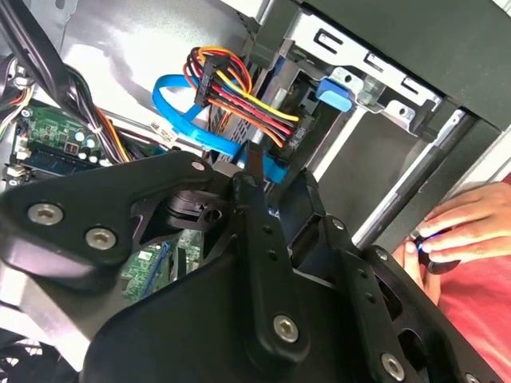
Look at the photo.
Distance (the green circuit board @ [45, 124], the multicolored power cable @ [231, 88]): 210 mm
